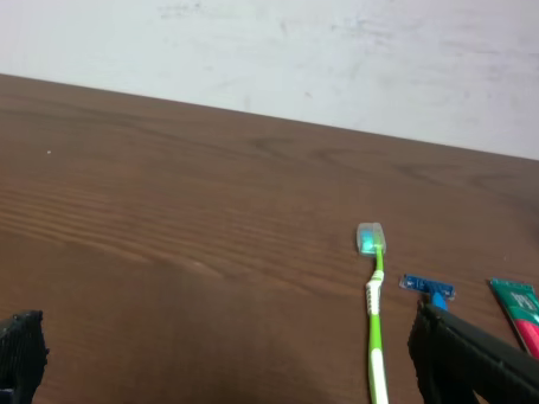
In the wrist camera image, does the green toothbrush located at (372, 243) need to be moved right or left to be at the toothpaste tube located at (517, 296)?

right

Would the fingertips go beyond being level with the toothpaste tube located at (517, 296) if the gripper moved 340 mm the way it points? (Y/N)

Y

